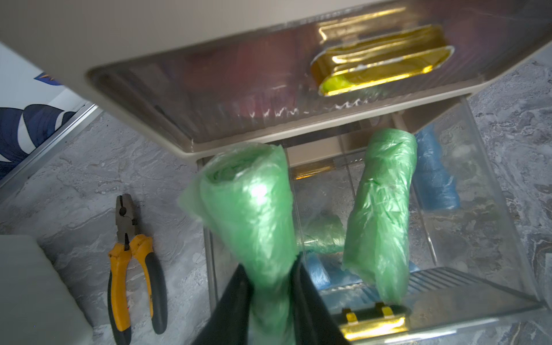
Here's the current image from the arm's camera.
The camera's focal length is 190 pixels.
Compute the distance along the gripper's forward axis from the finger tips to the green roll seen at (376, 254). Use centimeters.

2.7 cm

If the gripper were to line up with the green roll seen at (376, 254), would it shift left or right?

right

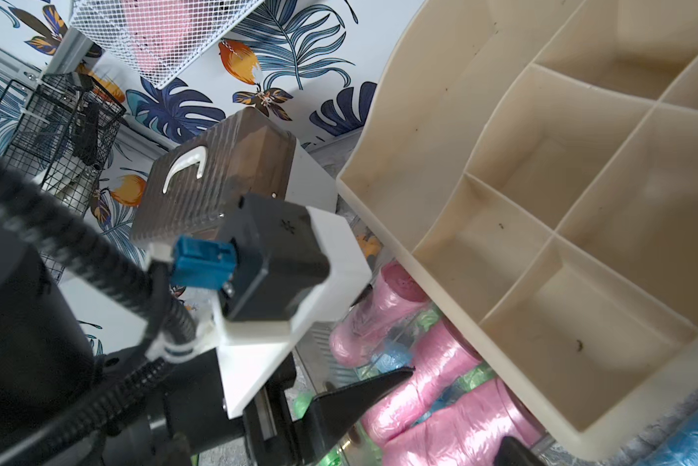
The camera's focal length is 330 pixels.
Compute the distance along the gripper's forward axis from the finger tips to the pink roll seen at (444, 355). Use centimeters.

11.0 cm

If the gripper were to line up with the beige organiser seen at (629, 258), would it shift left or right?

right

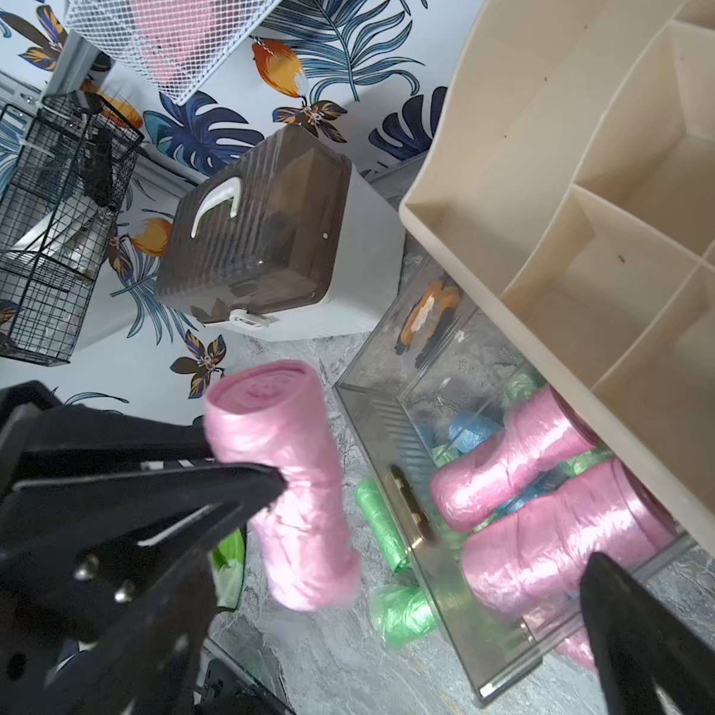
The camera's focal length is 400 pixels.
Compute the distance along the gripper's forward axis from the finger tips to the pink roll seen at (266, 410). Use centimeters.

6.2 cm

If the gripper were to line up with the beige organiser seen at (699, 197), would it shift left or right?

right

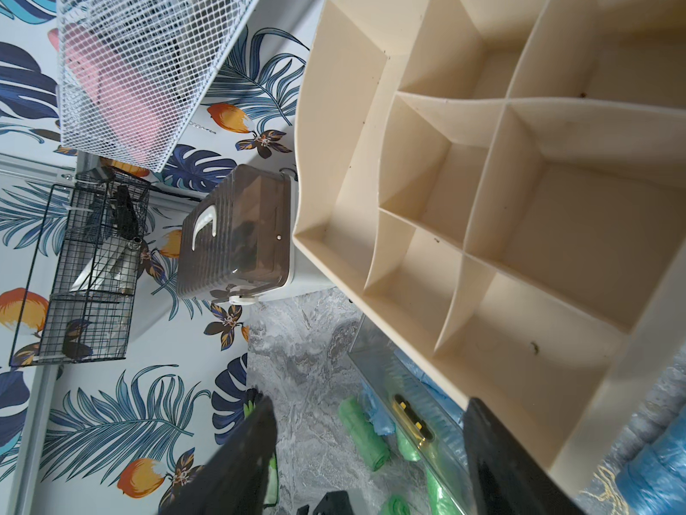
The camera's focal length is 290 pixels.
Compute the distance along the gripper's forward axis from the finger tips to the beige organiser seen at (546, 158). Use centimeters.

6.5 cm

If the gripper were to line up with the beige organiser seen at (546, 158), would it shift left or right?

right

